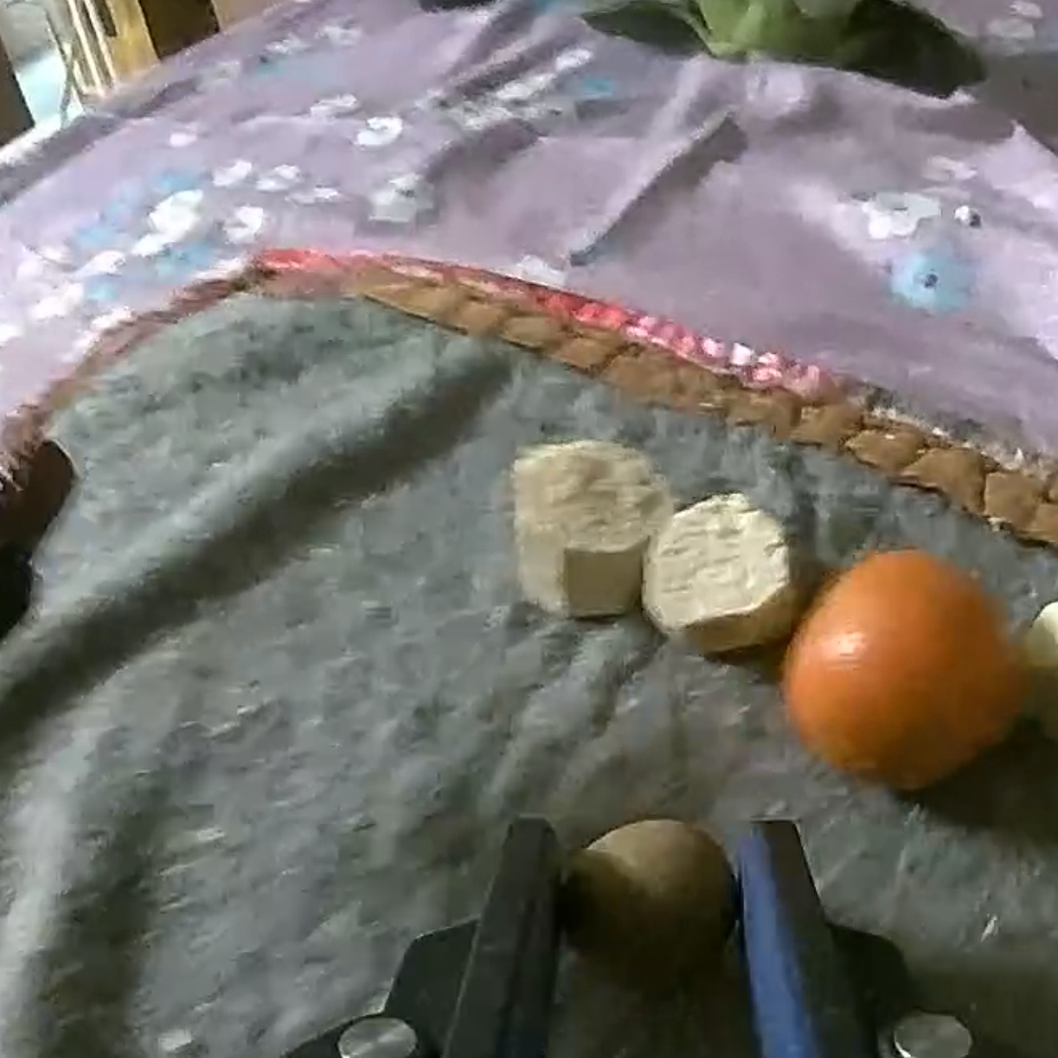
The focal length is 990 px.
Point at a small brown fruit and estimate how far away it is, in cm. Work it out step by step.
Location: (651, 893)
Opposite edges: (614, 829), (687, 974)
Size in the image = √((687 − 614)² + (974 − 829)²) = 162 px
Physical size ≈ 2.1 cm
Distance = focal length × physical size / size in the image = 990 × 2.1 / 162 = 12.8 cm
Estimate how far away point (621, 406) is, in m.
0.20
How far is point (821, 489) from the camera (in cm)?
18.4
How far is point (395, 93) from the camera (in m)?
0.37
